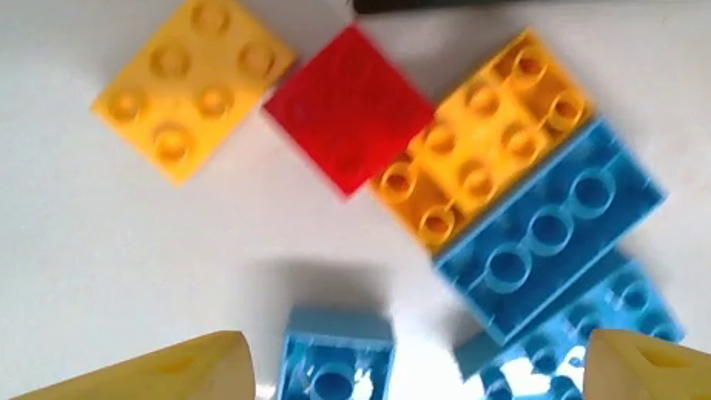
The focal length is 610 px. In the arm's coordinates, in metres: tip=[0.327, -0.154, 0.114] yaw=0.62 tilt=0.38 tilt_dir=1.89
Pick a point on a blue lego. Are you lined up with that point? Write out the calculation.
Blue lego: at (336, 362)
Going straight down, the gripper lands at: (380, 223)
Offset right in the image ~ -0.014 m
Offset up in the image ~ -0.035 m
Image right, in the arm's axes = (cos(yaw), sin(yaw)) = (cos(0.62), sin(0.62)) = (0.814, 0.581)
Image up, in the arm's axes = (-sin(yaw), cos(yaw)) = (-0.581, 0.814)
Move = offset right * image right + offset up * image up = -0.014 * (0.814, 0.581) + (-0.035) * (-0.581, 0.814) = (0.009, -0.037) m
Goal = tip + move = (0.327, -0.154) + (0.009, -0.037) = (0.336, -0.191) m
Length of the move = sqrt(0.009**2 + (-0.037)**2) = 0.038 m
Lined up (within 0.02 m)? 0.038 >= 0.02, so no
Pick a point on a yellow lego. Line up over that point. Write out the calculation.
Yellow lego: at (207, 67)
Going straight down, the gripper lands at: (380, 223)
Offset right in the image ~ -0.047 m
Offset up in the image ~ 0.048 m
Image right, in the arm's axes = (cos(yaw), sin(yaw)) = (cos(0.62), sin(0.62)) = (0.814, 0.581)
Image up, in the arm's axes = (-sin(yaw), cos(yaw)) = (-0.581, 0.814)
Move = offset right * image right + offset up * image up = -0.047 * (0.814, 0.581) + 0.048 * (-0.581, 0.814) = (-0.066, 0.012) m
Goal = tip + move = (0.327, -0.154) + (-0.066, 0.012) = (0.261, -0.142) m
Length of the move = sqrt((-0.066)**2 + 0.012**2) = 0.067 m
Lined up to begin with (within 0.02 m)? 0.067 >= 0.02, so no
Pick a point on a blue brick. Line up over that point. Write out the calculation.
Blue brick: at (532, 244)
Going straight down, the gripper lands at: (380, 223)
Offset right in the image ~ 0.042 m
Offset up in the image ~ -0.003 m
Image right, in the arm's axes = (cos(yaw), sin(yaw)) = (cos(0.62), sin(0.62)) = (0.814, 0.581)
Image up, in the arm's axes = (-sin(yaw), cos(yaw)) = (-0.581, 0.814)
Move = offset right * image right + offset up * image up = 0.042 * (0.814, 0.581) + (-0.003) * (-0.581, 0.814) = (0.036, 0.022) m
Goal = tip + move = (0.327, -0.154) + (0.036, 0.022) = (0.363, -0.132) m
Length of the move = sqrt(0.036**2 + 0.022**2) = 0.042 m
Lined up to begin with (within 0.02 m)? 0.042 >= 0.02, so no
